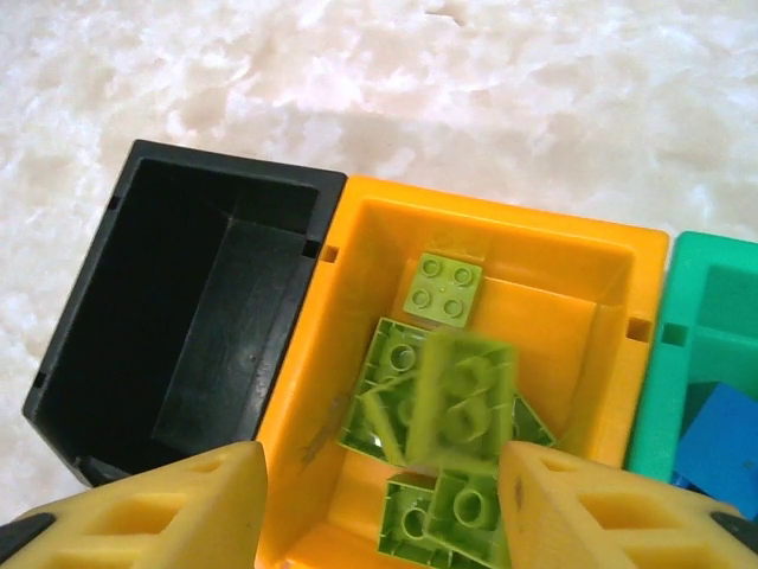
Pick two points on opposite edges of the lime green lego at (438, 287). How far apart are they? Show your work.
Real size ~ 3.1 cm
Edges: (413, 279), (474, 300)
Size in the image = sqrt((474 - 413)**2 + (300 - 279)**2) = 65 px
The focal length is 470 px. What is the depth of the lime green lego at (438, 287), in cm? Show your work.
Depth = focal length * real size / size in the image = 470 * 3.1 / 65 = 22.4 cm
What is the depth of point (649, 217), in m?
0.229
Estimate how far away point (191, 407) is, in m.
0.274
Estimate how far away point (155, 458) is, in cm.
26.1
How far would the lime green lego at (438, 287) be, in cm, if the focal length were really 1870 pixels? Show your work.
Depth = focal length * real size / size in the image = 1870 * 3.1 / 65 = 89.2 cm
